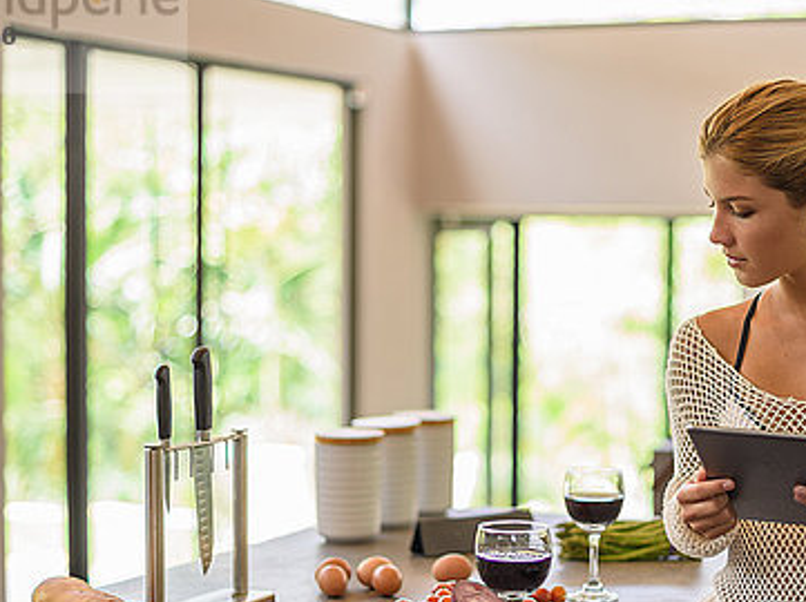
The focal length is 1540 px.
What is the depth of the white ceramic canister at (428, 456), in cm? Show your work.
Edge pixels: (424, 410), (444, 512)
True size across the view: about 22.6 cm
Apparent size = sqrt((444 - 424)^2 + (512 - 410)^2) = 104 px
Distance = focal length * true size / apparent size = 1540 * 22.6 / 104 = 334.7 cm
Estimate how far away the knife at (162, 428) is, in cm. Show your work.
Edge pixels: (163, 364), (166, 511)
True size across the view: about 21.4 cm
Apparent size = sqrt((166 - 163)^2 + (511 - 364)^2) = 147 px
Distance = focal length * true size / apparent size = 1540 * 21.4 / 147 = 224.2 cm
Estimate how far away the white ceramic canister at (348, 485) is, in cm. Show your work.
Edge pixels: (348, 427), (348, 543)
True size across the view: about 23.1 cm
Apparent size = 543 - 427 = 116 px
Distance = focal length * true size / apparent size = 1540 * 23.1 / 116 = 306.7 cm
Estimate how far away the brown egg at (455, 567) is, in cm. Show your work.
Edge pixels: (431, 571), (473, 566)
True size across the view: about 7.5 cm
Apparent size = sqrt((473 - 431)^2 + (571 - 566)^2) = 42 px
Distance = focal length * true size / apparent size = 1540 * 7.5 / 42 = 275.0 cm
